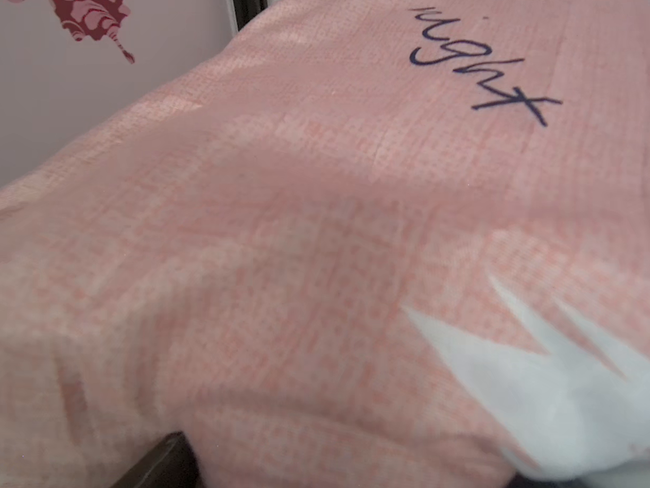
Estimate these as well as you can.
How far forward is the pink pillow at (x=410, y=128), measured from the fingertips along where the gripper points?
0.046 metres.
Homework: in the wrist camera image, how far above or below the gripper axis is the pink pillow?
Up 0.073 metres.
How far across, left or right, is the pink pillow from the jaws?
Right 0.021 metres.
